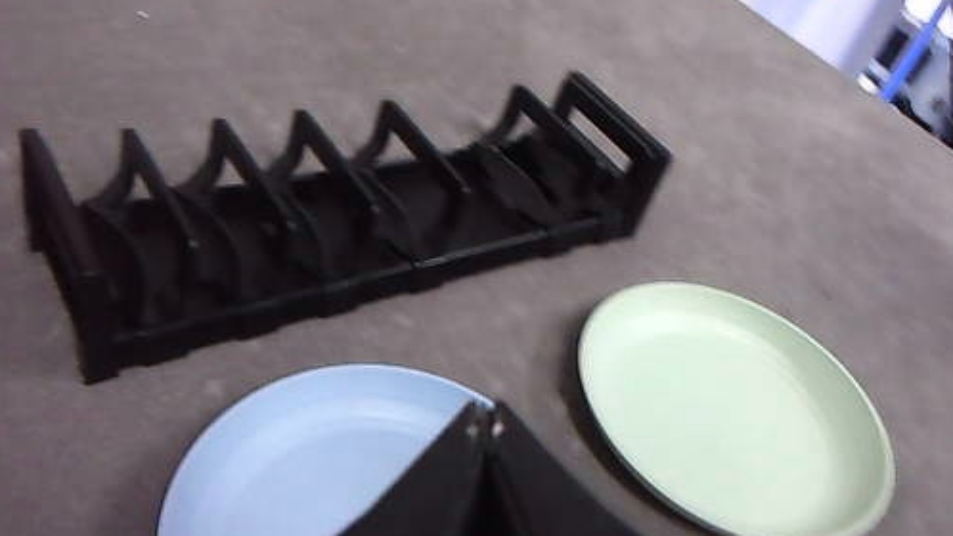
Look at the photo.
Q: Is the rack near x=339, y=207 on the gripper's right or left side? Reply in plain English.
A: Going by the photo, left.
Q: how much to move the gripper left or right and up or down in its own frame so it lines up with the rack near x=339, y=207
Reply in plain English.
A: It's 0.093 m left and 0.092 m down.
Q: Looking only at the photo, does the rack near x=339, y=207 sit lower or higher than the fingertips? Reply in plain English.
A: The rack near x=339, y=207 is higher in the photo.
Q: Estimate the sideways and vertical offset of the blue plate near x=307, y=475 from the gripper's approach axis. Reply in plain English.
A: Shift 0.090 m left and 0.185 m down.
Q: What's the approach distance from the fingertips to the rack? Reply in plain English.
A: 0.412 m along the approach axis.
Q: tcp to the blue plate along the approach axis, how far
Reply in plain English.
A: Looks like 0.257 m.
